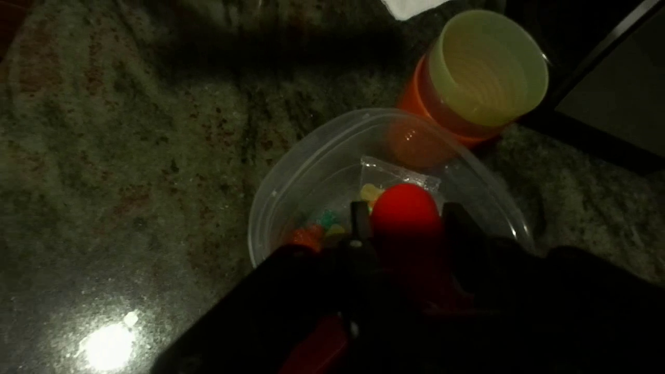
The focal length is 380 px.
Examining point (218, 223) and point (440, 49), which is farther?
point (218, 223)

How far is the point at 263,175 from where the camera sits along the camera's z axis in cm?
30.3

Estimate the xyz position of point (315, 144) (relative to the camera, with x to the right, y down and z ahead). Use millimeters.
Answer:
(-12, -27, 232)

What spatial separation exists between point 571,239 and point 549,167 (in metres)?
0.073

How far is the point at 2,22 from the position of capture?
0.936 ft

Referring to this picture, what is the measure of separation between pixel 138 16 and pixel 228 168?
0.492ft

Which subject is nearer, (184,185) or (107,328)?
(107,328)

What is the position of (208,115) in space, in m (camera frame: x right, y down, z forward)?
(-0.102, -0.059, 0.306)

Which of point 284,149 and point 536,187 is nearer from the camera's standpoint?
point 284,149

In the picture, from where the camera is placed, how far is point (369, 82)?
355mm

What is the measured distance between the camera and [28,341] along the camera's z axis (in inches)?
9.24

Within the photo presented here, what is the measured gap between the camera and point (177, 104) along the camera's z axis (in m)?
0.302

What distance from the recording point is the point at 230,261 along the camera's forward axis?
0.278 metres

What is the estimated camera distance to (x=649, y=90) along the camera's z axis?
1.050 feet

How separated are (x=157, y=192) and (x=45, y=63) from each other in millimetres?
130

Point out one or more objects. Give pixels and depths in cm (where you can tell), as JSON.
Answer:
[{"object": "clear plastic container", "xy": [283, 182]}, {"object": "yellow-green cup", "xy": [489, 68], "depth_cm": 25.3}, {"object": "red lid", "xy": [407, 207], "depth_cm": 17.2}]

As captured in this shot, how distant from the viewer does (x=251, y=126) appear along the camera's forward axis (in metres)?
0.312

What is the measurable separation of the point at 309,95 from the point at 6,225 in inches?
9.25
